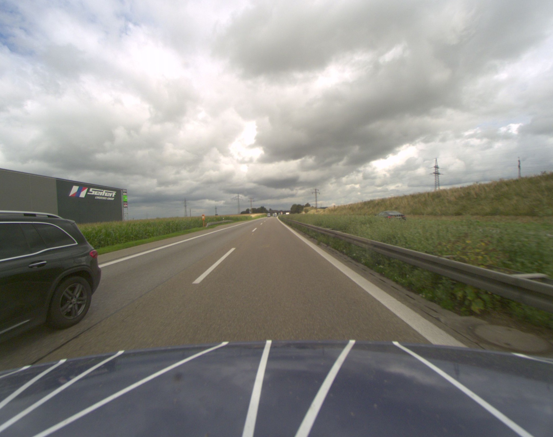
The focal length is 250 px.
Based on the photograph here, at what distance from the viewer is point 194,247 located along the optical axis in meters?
13.0

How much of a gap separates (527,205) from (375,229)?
78.4 feet

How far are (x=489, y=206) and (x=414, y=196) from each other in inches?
845

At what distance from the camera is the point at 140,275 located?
7.10 metres

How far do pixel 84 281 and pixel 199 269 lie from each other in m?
3.86

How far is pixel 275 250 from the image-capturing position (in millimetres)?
11425

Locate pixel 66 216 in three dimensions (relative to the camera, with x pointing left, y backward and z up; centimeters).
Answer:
(5869, -6710, 43)

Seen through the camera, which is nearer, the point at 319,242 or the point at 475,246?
the point at 475,246

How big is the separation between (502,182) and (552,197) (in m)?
9.51

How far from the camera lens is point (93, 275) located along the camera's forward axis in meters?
3.86

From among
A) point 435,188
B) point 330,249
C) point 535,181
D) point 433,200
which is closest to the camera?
point 330,249

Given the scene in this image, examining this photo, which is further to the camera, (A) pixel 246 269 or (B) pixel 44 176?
(B) pixel 44 176

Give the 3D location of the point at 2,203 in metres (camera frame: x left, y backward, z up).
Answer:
(58.56, -50.90, 3.16)

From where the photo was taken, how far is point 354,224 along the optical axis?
10803mm

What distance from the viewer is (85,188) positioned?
74674 mm

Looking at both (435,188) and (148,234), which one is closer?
(148,234)

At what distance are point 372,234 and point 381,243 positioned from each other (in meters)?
0.86

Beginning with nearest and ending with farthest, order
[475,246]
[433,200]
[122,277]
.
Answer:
[475,246], [122,277], [433,200]

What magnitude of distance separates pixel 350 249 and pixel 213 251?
6214 mm

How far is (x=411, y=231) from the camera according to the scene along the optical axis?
6887mm

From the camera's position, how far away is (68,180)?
68.3m

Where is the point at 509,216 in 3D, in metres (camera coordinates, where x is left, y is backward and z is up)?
(-22.08, -24.09, 0.17)

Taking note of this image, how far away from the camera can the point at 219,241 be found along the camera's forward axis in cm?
1569
